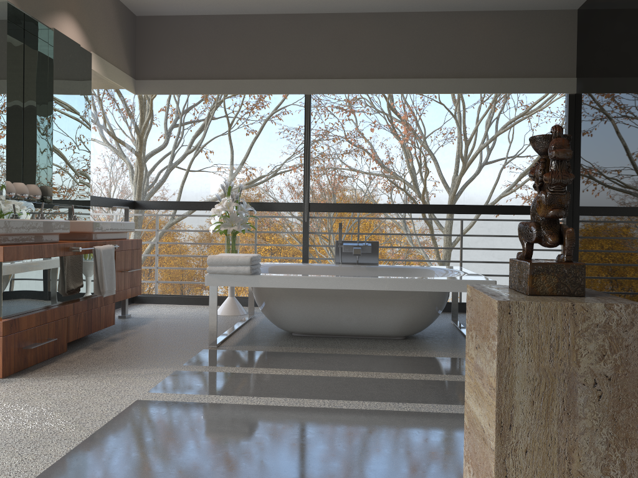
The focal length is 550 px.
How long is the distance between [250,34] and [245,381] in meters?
3.90

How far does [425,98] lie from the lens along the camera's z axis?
7.57 m

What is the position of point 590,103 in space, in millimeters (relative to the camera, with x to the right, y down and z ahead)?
(2476, -1183, 5030)

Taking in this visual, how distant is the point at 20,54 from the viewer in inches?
164

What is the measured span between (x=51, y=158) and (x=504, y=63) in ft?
13.8

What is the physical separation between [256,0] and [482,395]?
4917 mm

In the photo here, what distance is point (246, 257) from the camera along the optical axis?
3.74 metres

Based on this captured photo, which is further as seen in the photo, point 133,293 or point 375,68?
point 375,68

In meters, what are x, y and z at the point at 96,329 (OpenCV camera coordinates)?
(-1.60, 0.69, 3.99)

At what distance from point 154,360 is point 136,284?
1.43 m

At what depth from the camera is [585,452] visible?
1.09m

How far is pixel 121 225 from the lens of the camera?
4.50 m

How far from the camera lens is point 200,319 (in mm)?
4894

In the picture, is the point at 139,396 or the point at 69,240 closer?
the point at 139,396

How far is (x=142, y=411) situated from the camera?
2468 mm

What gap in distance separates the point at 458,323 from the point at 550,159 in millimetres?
3773

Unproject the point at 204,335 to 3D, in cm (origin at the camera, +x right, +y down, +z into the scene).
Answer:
(-87, 78, 418)

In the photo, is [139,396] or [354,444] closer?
[354,444]

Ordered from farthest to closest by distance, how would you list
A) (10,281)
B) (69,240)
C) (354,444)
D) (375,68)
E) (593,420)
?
(375,68) → (69,240) → (10,281) → (354,444) → (593,420)

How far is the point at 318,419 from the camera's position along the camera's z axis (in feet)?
7.87

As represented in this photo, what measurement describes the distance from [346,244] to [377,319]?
3.80ft

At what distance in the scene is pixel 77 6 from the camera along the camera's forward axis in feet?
15.0

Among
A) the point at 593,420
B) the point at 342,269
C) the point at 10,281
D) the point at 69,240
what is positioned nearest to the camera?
the point at 593,420
